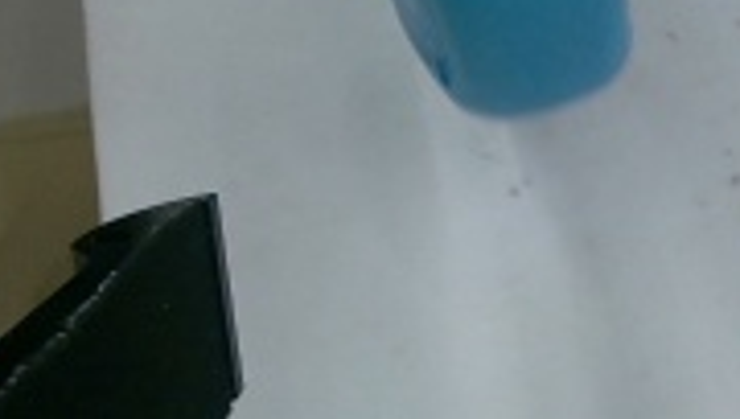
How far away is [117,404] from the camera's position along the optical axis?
0.08 metres

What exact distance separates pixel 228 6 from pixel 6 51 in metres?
1.02

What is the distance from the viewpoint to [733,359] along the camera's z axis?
0.22m

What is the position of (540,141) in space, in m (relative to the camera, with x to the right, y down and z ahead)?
(0.051, -0.020, 0.262)

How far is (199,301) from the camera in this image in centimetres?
9.8

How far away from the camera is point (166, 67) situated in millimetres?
307

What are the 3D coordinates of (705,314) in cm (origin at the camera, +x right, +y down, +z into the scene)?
(9.0, 2.9, 22.9)

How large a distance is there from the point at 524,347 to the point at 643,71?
92 mm

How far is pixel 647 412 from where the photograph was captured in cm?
22.4

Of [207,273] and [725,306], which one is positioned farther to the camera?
[725,306]

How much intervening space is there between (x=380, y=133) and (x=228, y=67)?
58mm

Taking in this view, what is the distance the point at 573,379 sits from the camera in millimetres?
232

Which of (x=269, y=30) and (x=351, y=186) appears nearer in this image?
(x=351, y=186)

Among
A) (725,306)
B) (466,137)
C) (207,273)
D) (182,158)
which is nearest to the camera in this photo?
(207,273)

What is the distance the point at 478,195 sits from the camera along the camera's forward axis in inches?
10.25

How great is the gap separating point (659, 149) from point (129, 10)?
18.5cm

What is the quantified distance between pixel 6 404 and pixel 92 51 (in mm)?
264

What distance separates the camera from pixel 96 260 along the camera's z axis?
0.09 metres

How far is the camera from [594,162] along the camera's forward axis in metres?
0.26

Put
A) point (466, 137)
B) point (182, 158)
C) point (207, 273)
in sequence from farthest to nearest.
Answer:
point (182, 158) > point (466, 137) > point (207, 273)

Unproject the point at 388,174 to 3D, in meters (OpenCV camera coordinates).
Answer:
(0.007, -0.011, 0.270)

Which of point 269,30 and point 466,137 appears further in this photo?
point 269,30

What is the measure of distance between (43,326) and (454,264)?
0.18 meters
